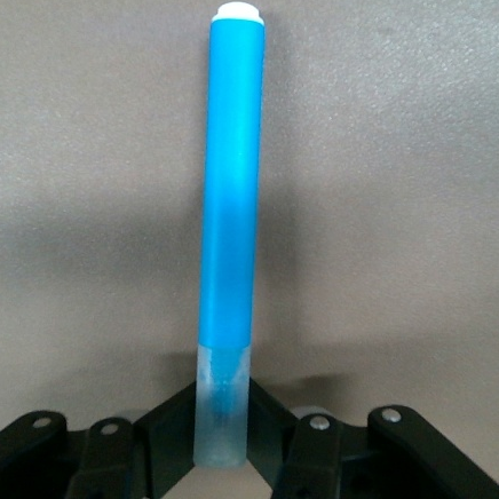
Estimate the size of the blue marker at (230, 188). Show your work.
Physical size ≈ 12.9 cm
Opposite edges: (220, 466), (238, 2)
Size in the image = √((238 - 220)² + (466 - 2)²) = 464 px
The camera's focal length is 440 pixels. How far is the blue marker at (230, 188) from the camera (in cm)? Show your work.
Depth = focal length · physical size / size in the image = 440 · 12.9 / 464 = 12.2 cm
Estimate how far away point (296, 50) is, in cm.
13.6
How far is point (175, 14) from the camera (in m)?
0.14
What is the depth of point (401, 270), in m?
0.14
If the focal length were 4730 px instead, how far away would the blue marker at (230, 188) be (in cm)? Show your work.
Depth = focal length · physical size / size in the image = 4730 · 12.9 / 464 = 131.5 cm
